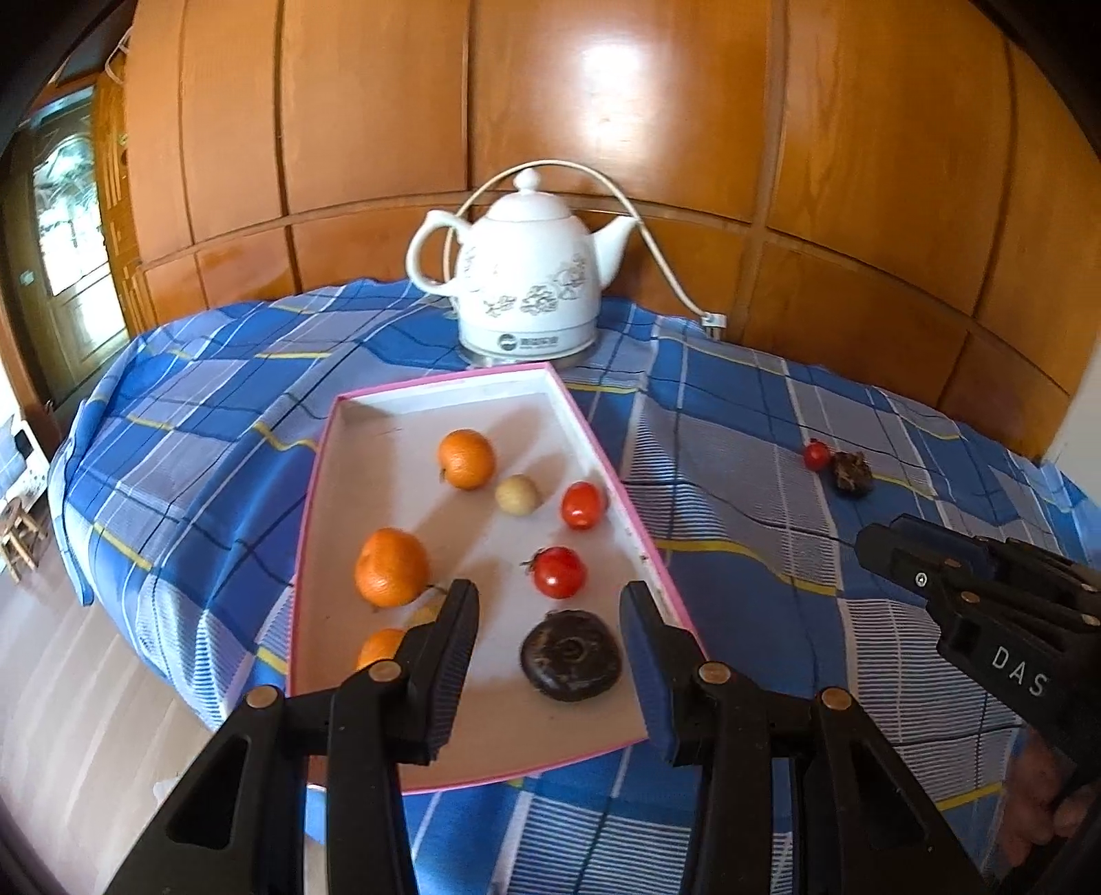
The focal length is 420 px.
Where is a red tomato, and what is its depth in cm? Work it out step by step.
Position in the image: (556, 570)
Endpoints: (538, 552), (577, 591)
Size in pixels = sqrt((577 - 538)^2 + (591 - 552)^2) = 55 px
True size: about 2.9 cm
Distance = focal length * true size / size in pixels = 420 * 2.9 / 55 = 22.1 cm
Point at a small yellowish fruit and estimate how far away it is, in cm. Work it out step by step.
Position in the image: (517, 495)
Endpoints: (502, 481), (532, 511)
Size in pixels = sqrt((532 - 502)^2 + (511 - 481)^2) = 42 px
True size: about 2.6 cm
Distance = focal length * true size / size in pixels = 420 * 2.6 / 42 = 26.0 cm
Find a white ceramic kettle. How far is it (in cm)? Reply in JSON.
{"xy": [529, 277], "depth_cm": 34.8}
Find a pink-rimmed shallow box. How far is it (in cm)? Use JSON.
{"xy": [376, 474], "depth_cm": 29.5}
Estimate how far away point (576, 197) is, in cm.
46.2
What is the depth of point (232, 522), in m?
0.252
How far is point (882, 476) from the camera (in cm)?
32.4
